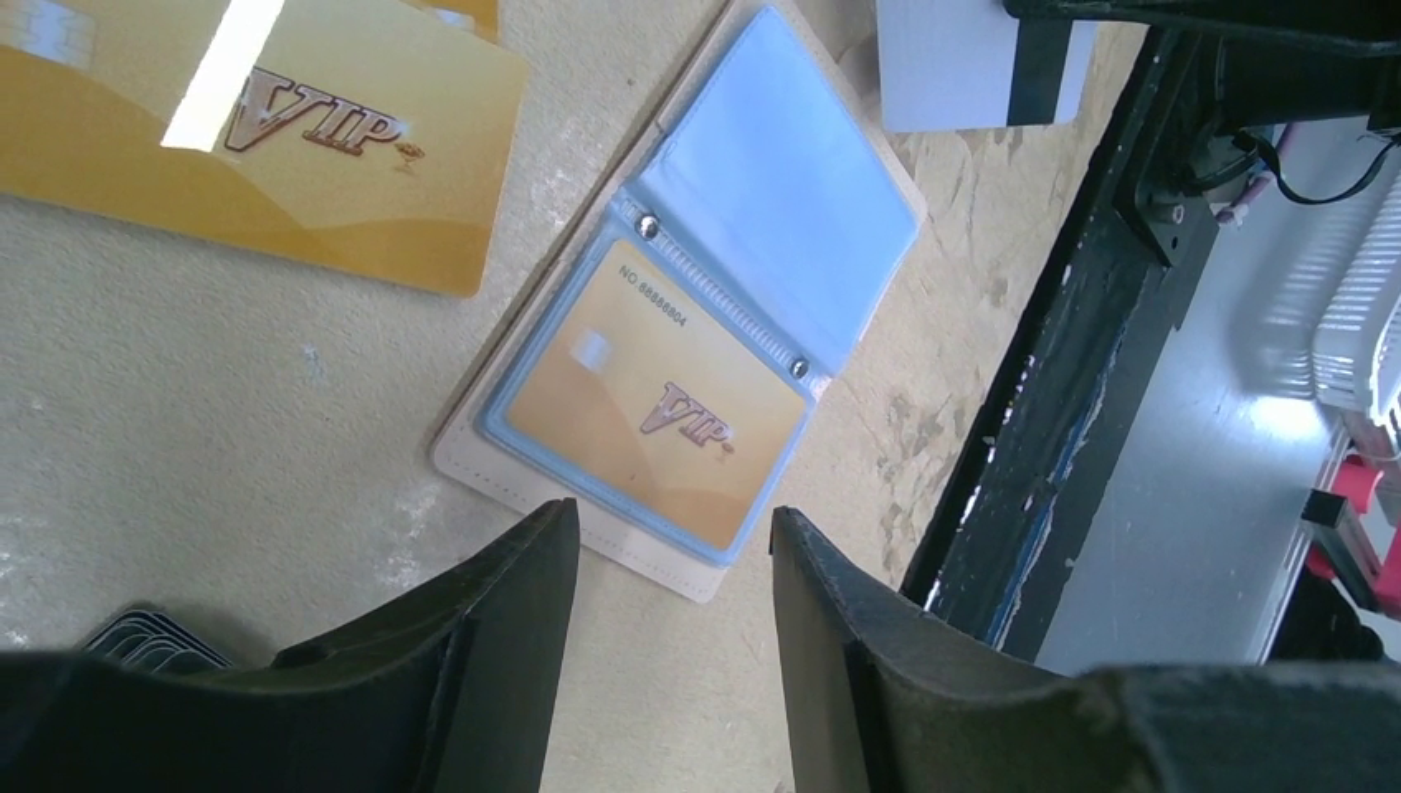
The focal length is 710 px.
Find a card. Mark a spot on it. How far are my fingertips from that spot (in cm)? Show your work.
Where the fingertips would meet: pixel (673, 519), depth: about 14.8 cm
Card: pixel (650, 400), depth: about 19.2 cm
Ahead = object depth - fingertip depth = 19.2 - 14.8 = 4.4 cm
Right of the fingertips: about -0.9 cm
Down from the fingertips: about -2.5 cm
Total distance = sqrt(ahead^2 + right^2 + down^2) = sqrt(4.4^2 + (-0.9)^2 + (-2.5)^2) = 5.1 cm
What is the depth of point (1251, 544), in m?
0.568
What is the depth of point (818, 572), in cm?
10.2
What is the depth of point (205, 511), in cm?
14.4
